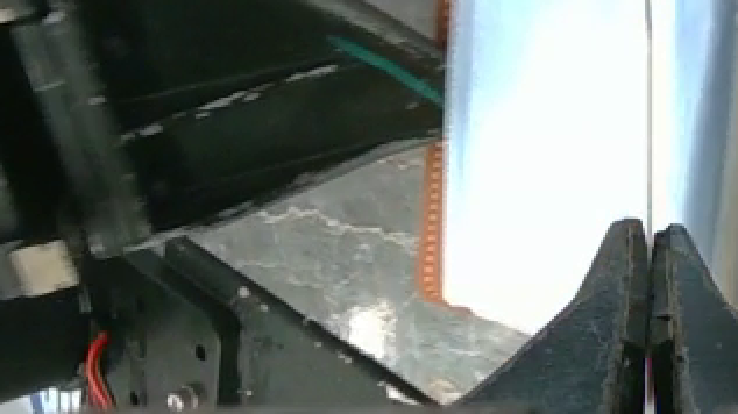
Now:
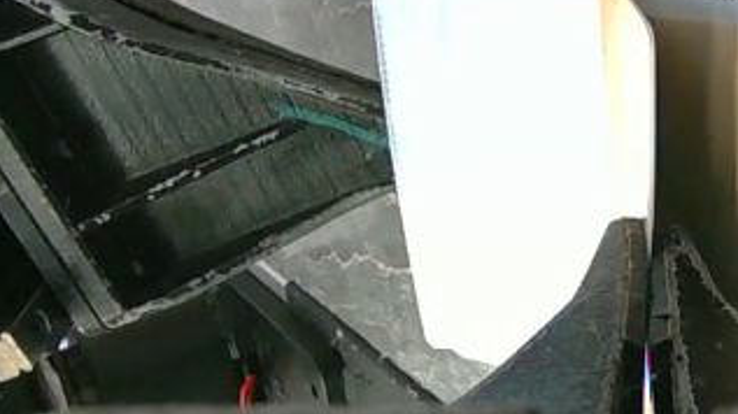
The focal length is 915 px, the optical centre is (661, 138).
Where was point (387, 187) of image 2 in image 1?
[426, 139]
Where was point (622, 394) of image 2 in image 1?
on the gripper
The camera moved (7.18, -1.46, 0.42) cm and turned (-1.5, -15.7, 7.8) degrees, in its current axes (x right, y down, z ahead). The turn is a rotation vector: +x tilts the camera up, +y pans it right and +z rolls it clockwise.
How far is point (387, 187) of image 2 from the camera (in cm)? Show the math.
In image 1: (426, 139)
Lens distortion: small
Corrected for the turn = (426, 139) rotated by (1.5, 15.7, -7.8) degrees = (682, 129)
Parallax in x = 682 - 387 = 295 px
Pixels from centre = 682 - 661 = 21 px
Depth = (focal length · move right - pixels from centre · move ahead) / parallax = (915 · 7.18 - 21 · 0.42) / 295 = (6569.7 - 8.82) / 295 = 6560.88 / 295 = 22.2 cm
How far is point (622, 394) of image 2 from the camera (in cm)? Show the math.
In image 1: it moves with the camera, so can't triangulate
Estimated depth ≈ 8.3 cm
